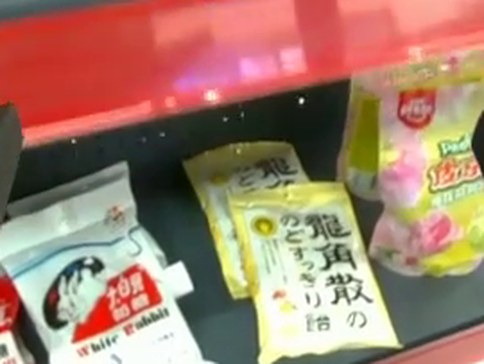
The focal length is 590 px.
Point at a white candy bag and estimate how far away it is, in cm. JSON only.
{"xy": [77, 253], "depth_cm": 56.2}
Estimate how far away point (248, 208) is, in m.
0.63
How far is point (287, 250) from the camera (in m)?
0.59
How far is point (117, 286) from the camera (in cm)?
54.3
